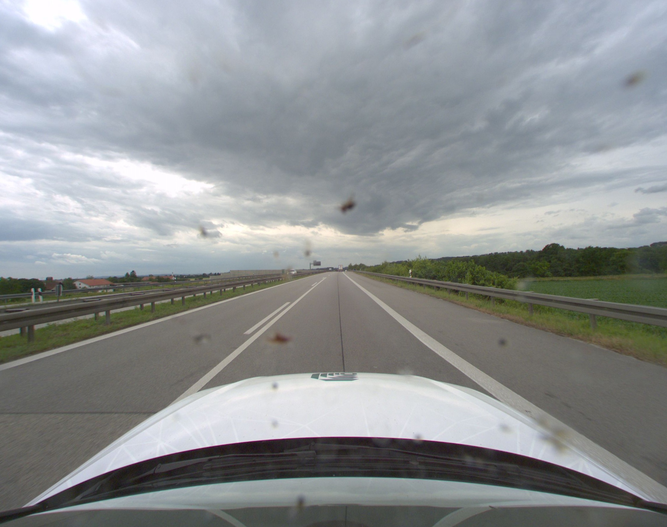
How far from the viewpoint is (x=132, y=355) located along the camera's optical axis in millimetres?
5024

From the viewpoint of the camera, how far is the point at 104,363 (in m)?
4.59

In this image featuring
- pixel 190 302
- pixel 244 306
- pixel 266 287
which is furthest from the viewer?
pixel 266 287

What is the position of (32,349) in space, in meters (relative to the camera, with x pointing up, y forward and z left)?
(-1.62, 5.25, 5.71)

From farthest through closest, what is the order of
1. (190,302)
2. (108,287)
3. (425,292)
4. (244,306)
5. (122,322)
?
1. (108,287)
2. (425,292)
3. (190,302)
4. (244,306)
5. (122,322)

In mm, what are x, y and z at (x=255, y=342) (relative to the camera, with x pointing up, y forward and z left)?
(-1619, 5755, 1618)

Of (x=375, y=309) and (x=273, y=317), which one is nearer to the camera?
(x=273, y=317)

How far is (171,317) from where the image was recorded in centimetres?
899

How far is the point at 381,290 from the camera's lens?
60.3 feet

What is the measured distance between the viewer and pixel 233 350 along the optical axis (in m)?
5.24

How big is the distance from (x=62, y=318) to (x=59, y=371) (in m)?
2.83

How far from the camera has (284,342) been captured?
5.78m

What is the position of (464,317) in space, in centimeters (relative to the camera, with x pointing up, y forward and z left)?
(-159, 833, -387)

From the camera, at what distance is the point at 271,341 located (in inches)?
232

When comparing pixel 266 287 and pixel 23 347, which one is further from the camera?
pixel 266 287

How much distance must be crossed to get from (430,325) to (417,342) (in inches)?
67.3

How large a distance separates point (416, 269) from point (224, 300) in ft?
65.4

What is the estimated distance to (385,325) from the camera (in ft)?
24.4

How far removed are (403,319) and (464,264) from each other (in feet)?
53.7

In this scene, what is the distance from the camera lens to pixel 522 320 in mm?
7376

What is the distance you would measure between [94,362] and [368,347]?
469 centimetres

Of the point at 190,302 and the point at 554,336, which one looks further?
the point at 190,302

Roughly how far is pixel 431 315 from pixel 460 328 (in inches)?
73.7
